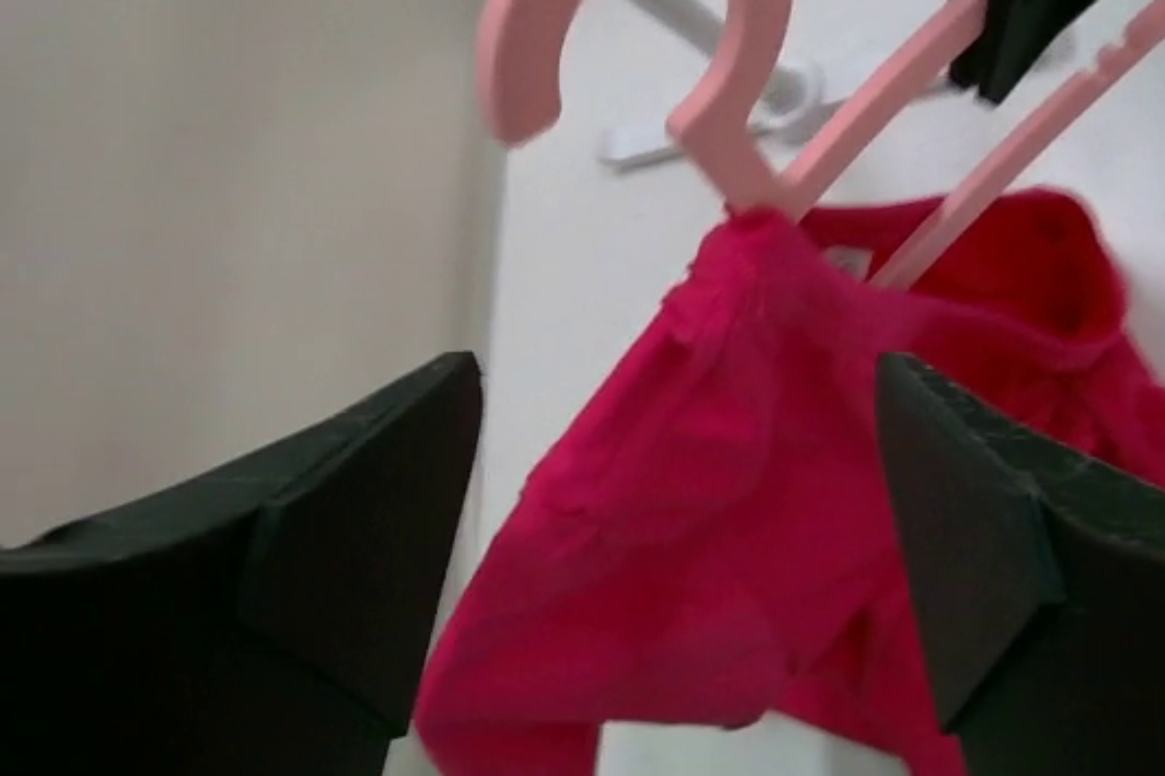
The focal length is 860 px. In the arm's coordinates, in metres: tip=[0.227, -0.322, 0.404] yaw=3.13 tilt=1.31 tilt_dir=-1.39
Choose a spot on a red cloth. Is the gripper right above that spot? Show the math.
Red cloth: pixel (691, 565)
Going straight down, the gripper lands at: (1140, 515)
Gap right in the picture ≈ -0.106 m
Gap up in the picture ≈ -0.026 m
Picture right, in the arm's axes = (cos(yaw), sin(yaw)) = (cos(3.13), sin(3.13)) = (-1.000, 0.012)
Picture up, in the arm's axes = (-sin(yaw), cos(yaw)) = (-0.012, -1.000)
Move = gap right · picture right + gap up · picture up = -0.106 · (-1.000, 0.012) + (-0.026) · (-0.012, -1.000) = (0.106, 0.025) m
Goal = tip + move = (0.227, -0.322) + (0.106, 0.025) = (0.333, -0.297) m
Distance to move = √(0.106² + 0.025²) = 0.109 m
Lined up (within 0.02 m)? 0.109 ≥ 0.02, so no
